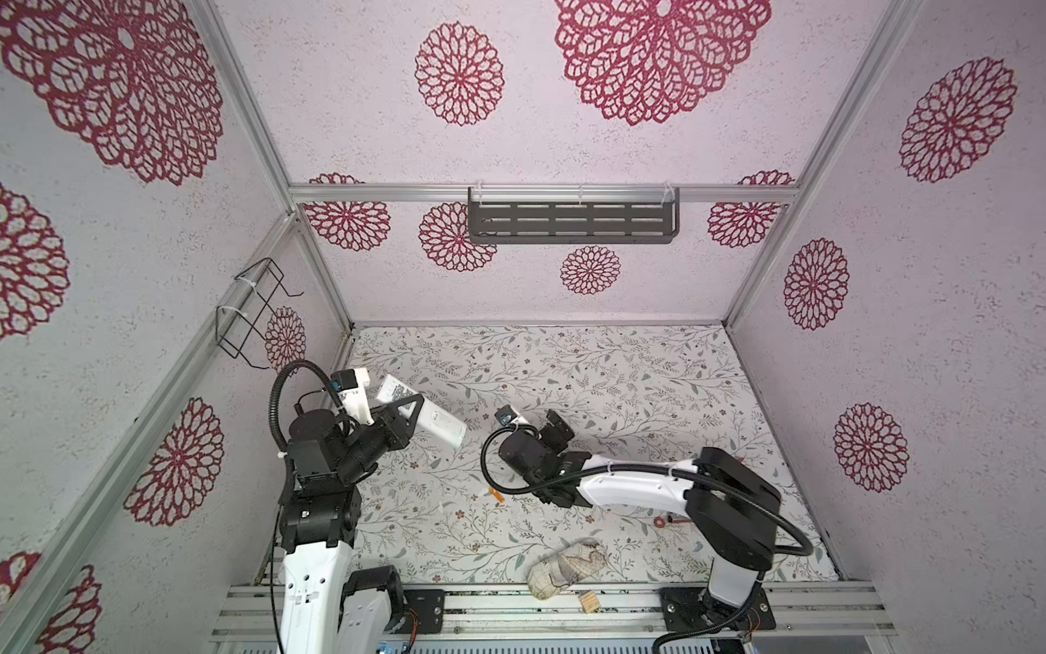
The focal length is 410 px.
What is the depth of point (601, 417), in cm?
102.6
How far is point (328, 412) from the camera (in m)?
0.537
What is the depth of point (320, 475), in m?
0.518
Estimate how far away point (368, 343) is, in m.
1.192
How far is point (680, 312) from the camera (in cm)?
126.4
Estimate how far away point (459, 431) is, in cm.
73.2
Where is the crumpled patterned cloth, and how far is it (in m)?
(570, 564), 0.776 m
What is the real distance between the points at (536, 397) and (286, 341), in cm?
62.8
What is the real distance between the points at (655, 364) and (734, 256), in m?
0.362
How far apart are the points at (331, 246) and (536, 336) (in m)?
0.606
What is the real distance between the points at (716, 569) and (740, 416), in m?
0.545
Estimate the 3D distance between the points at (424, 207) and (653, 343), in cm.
73.4
